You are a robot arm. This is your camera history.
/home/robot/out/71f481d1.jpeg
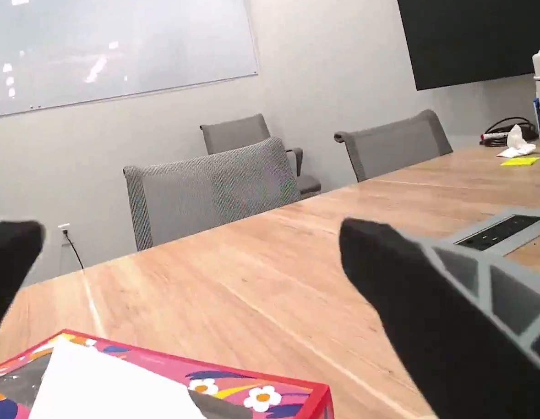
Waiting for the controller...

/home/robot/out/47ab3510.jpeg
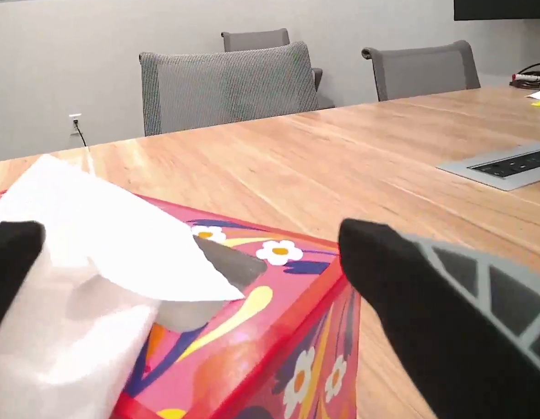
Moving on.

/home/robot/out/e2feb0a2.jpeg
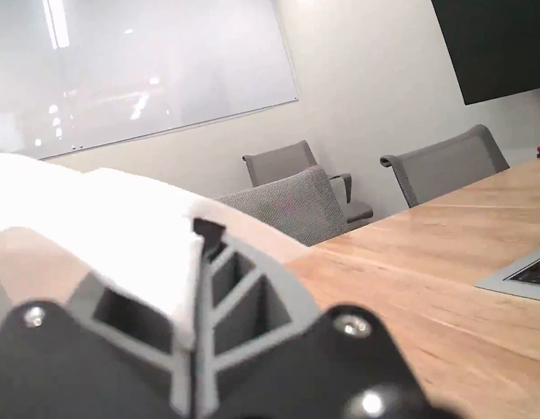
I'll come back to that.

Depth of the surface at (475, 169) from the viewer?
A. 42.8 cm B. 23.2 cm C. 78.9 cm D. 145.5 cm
D.
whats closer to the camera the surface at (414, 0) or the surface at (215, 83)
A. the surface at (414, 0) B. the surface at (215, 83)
A.
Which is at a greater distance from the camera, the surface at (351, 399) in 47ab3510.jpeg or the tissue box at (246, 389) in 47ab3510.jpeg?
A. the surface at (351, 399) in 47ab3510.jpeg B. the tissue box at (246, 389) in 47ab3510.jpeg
A.
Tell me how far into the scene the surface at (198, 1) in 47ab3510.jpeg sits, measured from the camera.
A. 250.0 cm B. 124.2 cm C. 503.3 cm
A.
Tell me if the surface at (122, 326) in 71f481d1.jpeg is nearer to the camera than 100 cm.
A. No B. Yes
B.
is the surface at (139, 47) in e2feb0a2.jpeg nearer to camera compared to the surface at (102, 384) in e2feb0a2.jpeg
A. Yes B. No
B.
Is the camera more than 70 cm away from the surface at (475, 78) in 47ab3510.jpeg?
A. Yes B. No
A.
